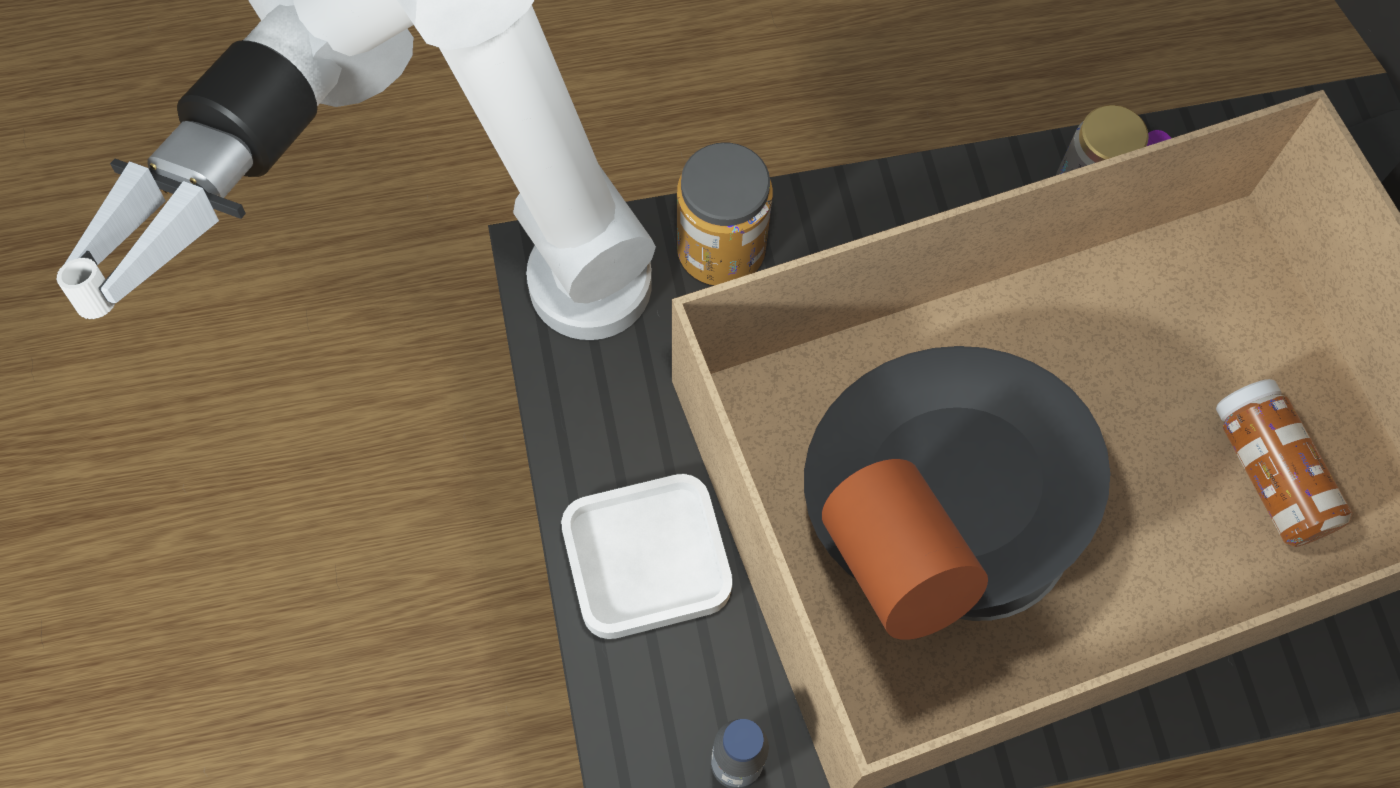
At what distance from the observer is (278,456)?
1938 millimetres

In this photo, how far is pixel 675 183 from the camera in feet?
6.91

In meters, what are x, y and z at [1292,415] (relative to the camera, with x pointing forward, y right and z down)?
(1.266, 0.515, 0.019)

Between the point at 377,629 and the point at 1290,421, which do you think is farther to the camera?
the point at 377,629

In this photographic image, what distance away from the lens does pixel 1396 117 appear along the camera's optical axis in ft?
4.74

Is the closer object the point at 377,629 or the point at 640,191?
the point at 377,629

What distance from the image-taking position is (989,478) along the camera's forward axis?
1218 mm

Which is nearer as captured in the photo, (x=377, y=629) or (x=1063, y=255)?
(x=1063, y=255)

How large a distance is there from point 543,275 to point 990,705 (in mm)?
547

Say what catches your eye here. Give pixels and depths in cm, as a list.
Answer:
- mug [903,549]: 105.8 cm
- jar [723,213]: 125.5 cm

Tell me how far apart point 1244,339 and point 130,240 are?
58.88 inches

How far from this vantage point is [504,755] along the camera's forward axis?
1.79m

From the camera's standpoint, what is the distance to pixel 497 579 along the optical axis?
1.88 m

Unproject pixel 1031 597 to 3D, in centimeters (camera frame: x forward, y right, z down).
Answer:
(121.8, 27.7, 17.0)

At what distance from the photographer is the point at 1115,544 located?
127.8 cm

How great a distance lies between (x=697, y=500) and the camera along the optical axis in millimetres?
1287

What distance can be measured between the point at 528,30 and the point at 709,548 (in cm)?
51.0

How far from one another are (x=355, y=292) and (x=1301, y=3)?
4.915ft
